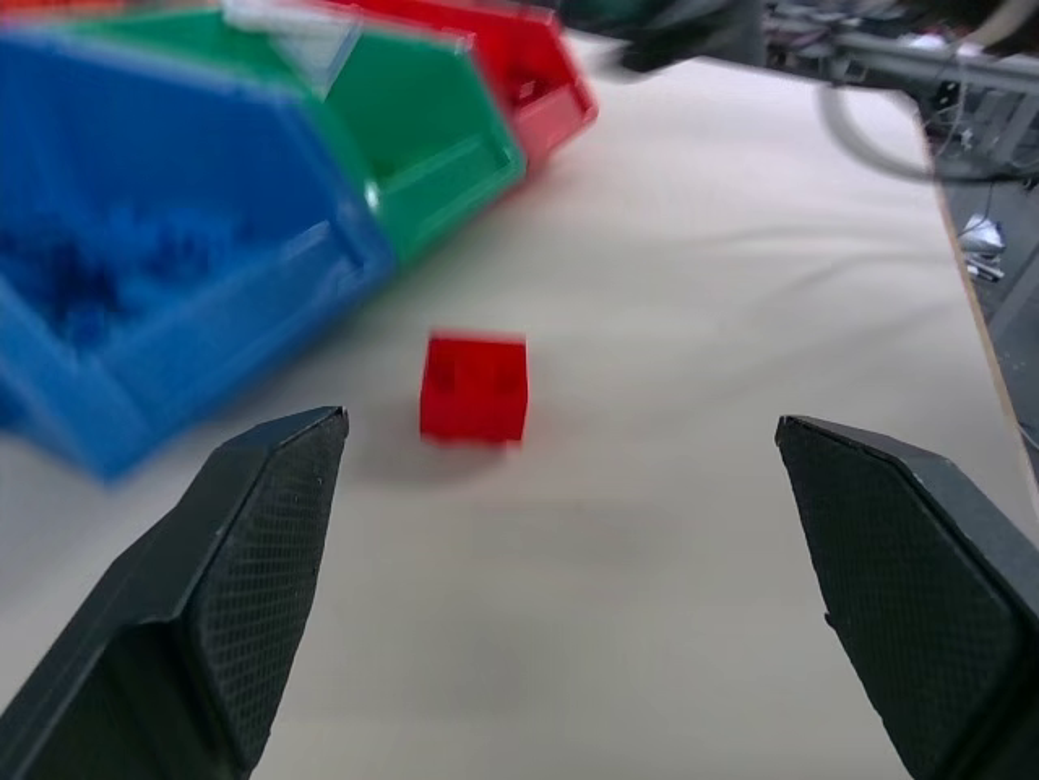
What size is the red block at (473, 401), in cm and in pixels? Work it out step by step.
True size ≈ 3.3 cm
Opposite edges: (472, 440), (476, 336)
Apparent size = √((476 - 472)² + (440 - 336)²) = 104 px
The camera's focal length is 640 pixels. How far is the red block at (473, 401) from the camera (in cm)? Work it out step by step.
Depth = focal length × true size / apparent size = 640 × 3.3 / 104 = 20.3 cm
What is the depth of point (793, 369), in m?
0.248
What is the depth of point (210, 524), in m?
0.064
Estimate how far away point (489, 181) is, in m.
0.282
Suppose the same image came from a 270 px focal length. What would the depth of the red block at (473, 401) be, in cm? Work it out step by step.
Depth = focal length × true size / apparent size = 270 × 3.3 / 104 = 8.6 cm
